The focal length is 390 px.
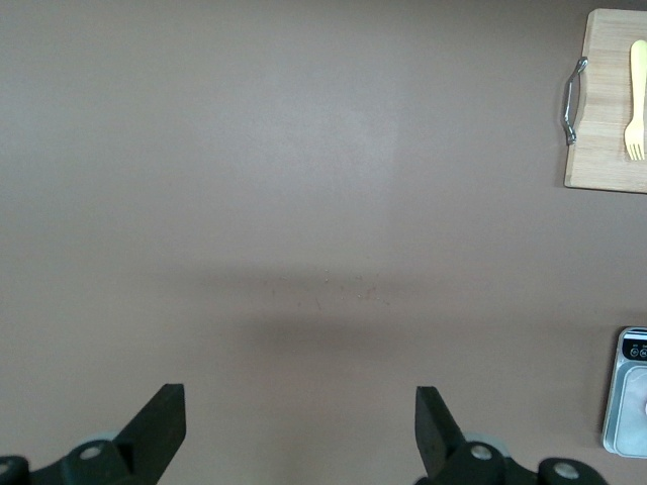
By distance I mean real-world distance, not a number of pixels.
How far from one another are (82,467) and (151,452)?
2.7 cm

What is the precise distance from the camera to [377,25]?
1.757ft

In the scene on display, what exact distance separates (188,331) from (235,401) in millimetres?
131

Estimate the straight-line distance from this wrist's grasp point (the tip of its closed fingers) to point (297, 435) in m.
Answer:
0.51

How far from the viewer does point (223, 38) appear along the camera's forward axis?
0.54m

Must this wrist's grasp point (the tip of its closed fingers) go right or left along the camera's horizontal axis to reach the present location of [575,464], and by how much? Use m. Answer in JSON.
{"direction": "right", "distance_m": 0.072}

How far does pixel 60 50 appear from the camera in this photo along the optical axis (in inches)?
21.04

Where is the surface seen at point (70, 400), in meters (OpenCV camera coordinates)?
(-0.398, 0.239, 0.602)

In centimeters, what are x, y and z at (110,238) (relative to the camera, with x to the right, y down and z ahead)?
(-31.6, -1.2, 57.0)

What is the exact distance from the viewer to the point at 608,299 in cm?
59.0

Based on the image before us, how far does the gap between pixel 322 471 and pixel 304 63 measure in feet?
2.03

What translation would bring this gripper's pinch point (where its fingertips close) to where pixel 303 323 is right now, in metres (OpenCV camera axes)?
(-0.024, 0.054, 0.426)

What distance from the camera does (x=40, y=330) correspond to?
1.926 ft

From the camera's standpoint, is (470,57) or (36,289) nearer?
(470,57)

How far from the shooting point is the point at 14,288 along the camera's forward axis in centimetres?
57.8

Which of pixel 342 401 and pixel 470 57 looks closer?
pixel 470 57

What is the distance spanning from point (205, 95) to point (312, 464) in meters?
0.58

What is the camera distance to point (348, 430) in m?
0.61

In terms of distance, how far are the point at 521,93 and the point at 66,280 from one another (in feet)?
2.34

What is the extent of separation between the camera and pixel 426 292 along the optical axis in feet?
1.92

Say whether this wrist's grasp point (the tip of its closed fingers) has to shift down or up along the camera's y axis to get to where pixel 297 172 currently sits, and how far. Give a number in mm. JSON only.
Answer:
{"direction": "up", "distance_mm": 169}

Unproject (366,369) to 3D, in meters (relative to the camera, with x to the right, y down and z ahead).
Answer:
(0.061, 0.188, 0.601)

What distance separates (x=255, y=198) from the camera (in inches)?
22.24

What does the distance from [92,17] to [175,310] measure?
422 millimetres
